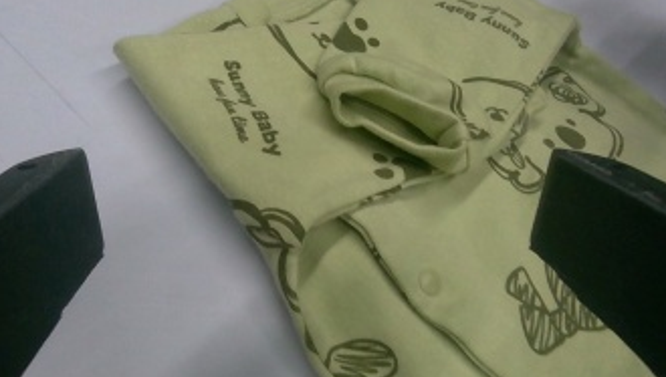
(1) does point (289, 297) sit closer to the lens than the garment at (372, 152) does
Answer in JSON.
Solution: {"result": true}
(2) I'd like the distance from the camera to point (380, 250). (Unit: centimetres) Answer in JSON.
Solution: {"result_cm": 15.8}
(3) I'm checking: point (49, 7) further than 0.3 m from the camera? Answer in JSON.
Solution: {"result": false}
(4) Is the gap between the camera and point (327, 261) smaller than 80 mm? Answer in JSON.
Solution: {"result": false}
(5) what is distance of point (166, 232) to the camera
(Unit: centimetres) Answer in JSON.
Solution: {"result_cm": 14.9}
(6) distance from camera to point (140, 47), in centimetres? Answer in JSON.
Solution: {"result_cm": 16.4}
